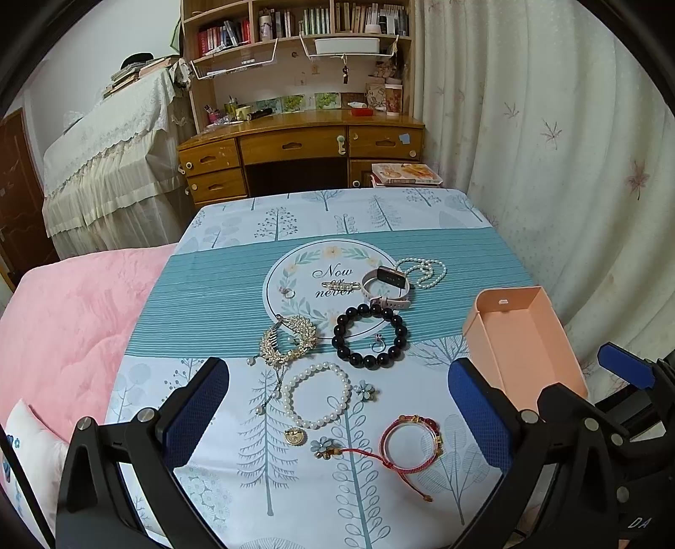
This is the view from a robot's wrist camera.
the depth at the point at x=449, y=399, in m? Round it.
Roughly 0.24 m from the viewpoint.

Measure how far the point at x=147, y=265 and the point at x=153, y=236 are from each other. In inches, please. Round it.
Somewhere around 31 in.

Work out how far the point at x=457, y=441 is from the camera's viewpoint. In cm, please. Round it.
Its depth is about 21 cm.

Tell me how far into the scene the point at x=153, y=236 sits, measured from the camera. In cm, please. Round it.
I'd say 121 cm.

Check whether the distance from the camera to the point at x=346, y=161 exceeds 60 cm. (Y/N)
Y.

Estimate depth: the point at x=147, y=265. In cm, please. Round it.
It's about 63 cm away.

